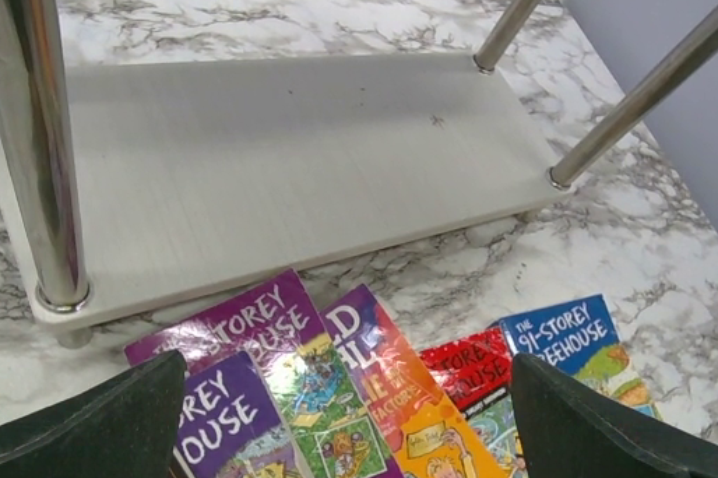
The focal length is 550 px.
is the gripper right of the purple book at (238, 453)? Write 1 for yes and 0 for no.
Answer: 1
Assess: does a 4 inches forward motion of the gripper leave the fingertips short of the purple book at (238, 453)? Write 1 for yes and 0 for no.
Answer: 0
